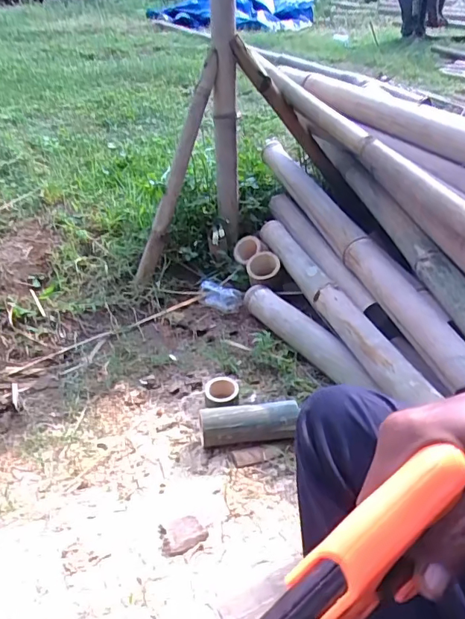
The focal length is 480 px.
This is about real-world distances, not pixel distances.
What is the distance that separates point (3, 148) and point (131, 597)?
1597mm

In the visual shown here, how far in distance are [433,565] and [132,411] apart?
0.712 m

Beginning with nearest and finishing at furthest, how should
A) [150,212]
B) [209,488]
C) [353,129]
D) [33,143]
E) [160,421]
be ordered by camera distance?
[209,488]
[160,421]
[353,129]
[150,212]
[33,143]

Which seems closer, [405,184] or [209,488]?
[209,488]

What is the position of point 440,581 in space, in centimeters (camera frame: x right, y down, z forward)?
(10.0, 13.1, 23.1)

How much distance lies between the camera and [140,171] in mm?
1494

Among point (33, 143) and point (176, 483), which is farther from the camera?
point (33, 143)

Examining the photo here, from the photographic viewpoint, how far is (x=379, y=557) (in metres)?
0.232

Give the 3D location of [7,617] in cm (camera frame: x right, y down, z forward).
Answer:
(-27.2, 37.2, 57.6)

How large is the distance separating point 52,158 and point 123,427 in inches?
45.09

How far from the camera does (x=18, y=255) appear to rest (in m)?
1.212

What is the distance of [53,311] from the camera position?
1093 millimetres

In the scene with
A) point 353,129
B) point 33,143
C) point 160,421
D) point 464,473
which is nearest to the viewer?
point 464,473

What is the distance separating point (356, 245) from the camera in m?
1.002

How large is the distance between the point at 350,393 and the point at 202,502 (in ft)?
1.067

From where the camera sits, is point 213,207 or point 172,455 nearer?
point 172,455

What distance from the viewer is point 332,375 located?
0.927 m

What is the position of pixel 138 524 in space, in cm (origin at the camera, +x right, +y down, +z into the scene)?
(-13.4, 30.7, 68.4)

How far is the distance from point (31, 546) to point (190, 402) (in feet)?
1.118

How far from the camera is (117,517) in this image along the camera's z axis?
2.281ft

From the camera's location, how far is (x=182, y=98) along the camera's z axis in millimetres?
2209

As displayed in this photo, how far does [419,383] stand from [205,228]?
0.735 m

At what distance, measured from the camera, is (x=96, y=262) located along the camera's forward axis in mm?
1194
